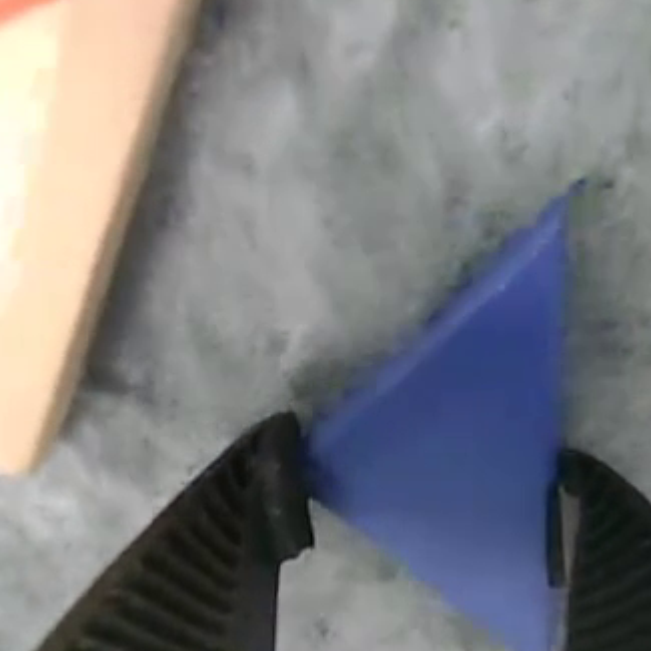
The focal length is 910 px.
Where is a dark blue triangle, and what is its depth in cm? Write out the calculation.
Pixel: (433, 455)
Edge pixels: (315, 426), (560, 433)
Size in the image = √((560 - 315)² + (433 - 426)²) = 245 px
Actual size ≈ 3.1 cm
Distance from the camera = focal length × actual size / size in the image = 910 × 3.1 / 245 = 11.5 cm
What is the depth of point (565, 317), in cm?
11.5
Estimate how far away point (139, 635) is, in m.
0.09
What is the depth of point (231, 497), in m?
0.11
